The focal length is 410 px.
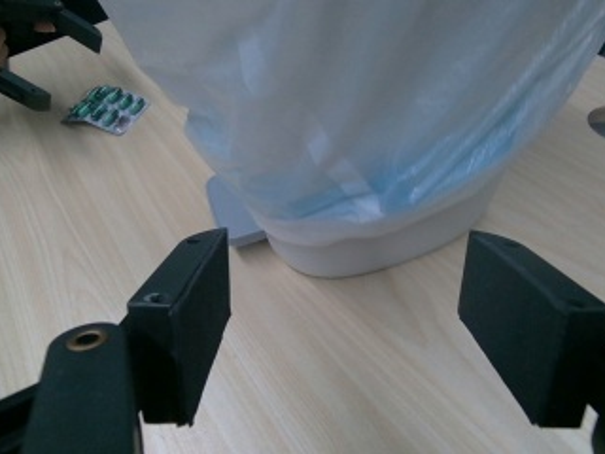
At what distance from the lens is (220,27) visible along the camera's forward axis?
0.468ft

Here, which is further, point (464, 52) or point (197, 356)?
point (464, 52)

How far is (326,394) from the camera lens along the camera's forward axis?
24.7cm

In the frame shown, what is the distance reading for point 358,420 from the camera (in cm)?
23.7

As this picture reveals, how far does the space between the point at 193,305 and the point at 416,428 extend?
20.3cm

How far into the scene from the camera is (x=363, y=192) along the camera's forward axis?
0.636 feet

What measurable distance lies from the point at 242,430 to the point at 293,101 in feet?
0.62

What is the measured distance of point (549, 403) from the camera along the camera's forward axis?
70mm

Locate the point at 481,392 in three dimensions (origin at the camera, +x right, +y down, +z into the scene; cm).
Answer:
(10.5, 9.7, 24.0)

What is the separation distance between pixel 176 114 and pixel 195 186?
0.353 feet

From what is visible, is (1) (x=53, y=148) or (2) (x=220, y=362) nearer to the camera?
(2) (x=220, y=362)

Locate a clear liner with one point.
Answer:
(360, 97)

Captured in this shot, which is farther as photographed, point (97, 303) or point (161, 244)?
point (161, 244)

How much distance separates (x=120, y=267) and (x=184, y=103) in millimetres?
172

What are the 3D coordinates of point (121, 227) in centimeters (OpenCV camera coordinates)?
(-14.9, 0.1, 33.9)

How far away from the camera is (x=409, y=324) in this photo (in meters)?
0.27

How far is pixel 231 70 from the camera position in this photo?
15.4cm

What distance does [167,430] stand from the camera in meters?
0.24
